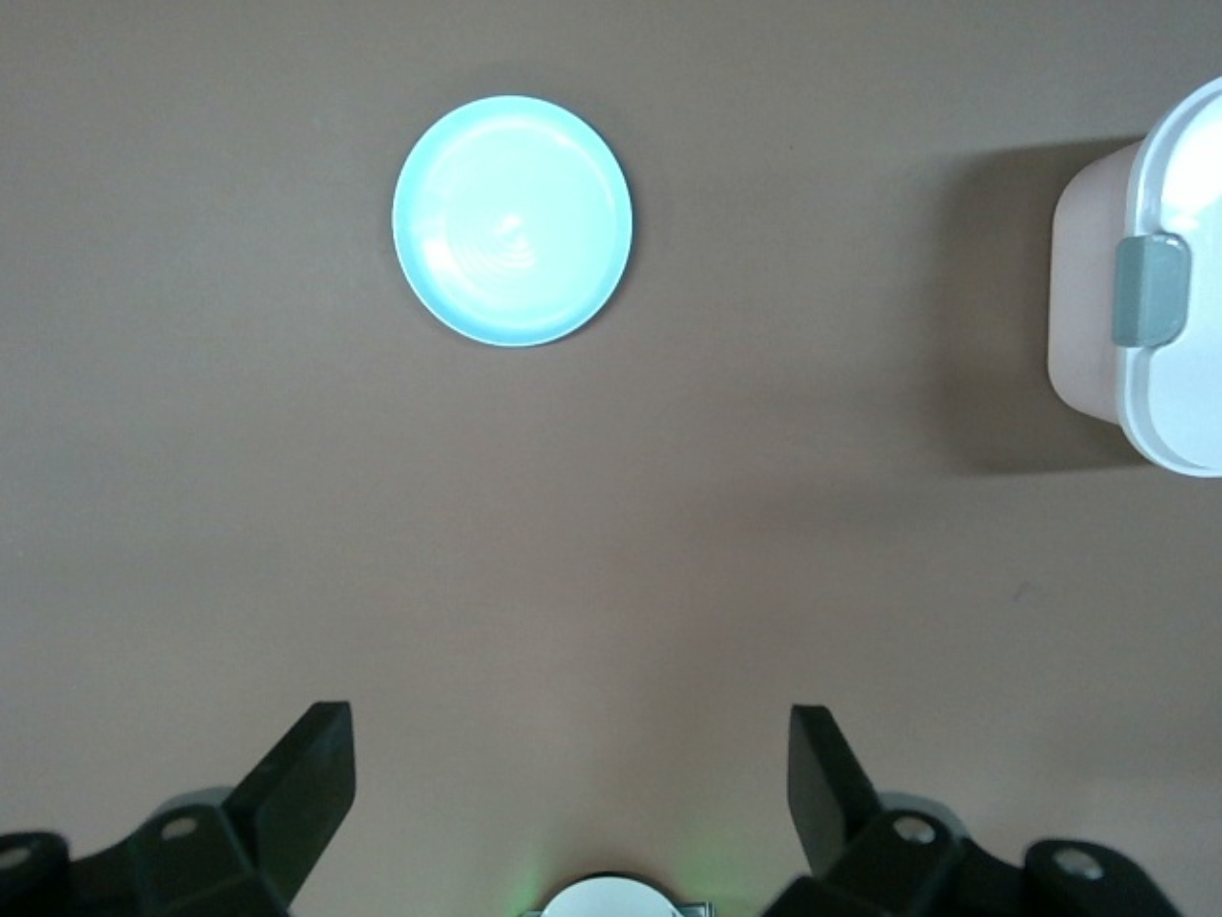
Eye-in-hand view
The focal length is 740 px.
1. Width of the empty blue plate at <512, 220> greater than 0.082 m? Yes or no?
yes
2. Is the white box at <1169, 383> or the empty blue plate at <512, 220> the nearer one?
the white box
